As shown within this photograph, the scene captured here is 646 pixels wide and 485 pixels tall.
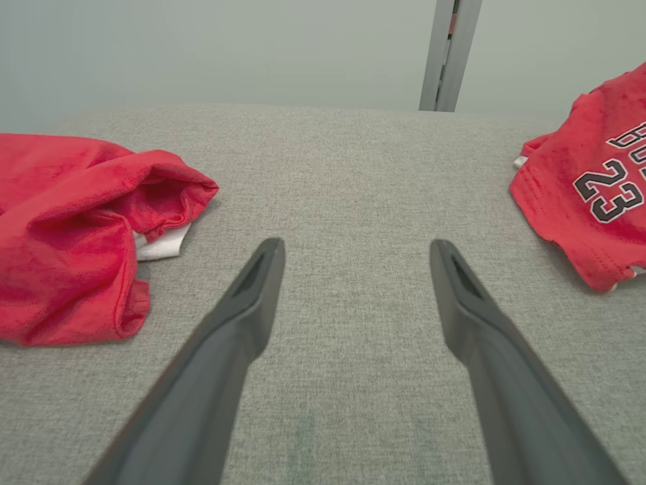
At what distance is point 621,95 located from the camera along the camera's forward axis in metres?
0.22

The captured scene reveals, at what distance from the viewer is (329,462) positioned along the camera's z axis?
149 mm

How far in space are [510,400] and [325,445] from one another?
0.373 feet

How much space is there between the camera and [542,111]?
0.70 m

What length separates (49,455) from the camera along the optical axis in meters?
0.15

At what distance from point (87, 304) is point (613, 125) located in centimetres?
32.7

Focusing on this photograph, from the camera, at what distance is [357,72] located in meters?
0.66

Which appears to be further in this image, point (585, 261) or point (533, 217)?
point (533, 217)

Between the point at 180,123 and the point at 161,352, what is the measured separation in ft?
0.88

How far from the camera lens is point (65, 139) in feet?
0.79

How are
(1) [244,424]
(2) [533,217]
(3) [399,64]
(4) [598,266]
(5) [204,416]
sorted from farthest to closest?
1. (3) [399,64]
2. (2) [533,217]
3. (4) [598,266]
4. (1) [244,424]
5. (5) [204,416]

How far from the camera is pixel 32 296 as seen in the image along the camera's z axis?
0.17 meters

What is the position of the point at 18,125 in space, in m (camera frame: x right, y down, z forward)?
(-0.613, -0.235, 0.734)

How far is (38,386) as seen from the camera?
17.0 centimetres

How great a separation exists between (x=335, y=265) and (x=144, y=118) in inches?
11.77

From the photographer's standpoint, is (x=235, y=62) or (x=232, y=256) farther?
(x=235, y=62)

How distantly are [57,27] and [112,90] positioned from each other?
0.413 ft

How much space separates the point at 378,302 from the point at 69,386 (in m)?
0.15

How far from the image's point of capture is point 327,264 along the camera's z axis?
0.22 metres

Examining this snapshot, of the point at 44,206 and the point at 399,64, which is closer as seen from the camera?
the point at 44,206

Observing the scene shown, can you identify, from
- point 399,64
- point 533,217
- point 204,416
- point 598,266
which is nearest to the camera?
point 204,416

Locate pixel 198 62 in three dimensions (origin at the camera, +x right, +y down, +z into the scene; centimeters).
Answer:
(-22.4, -32.8, 65.5)

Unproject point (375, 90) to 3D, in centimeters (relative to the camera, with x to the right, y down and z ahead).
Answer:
(10.5, -29.5, 68.3)
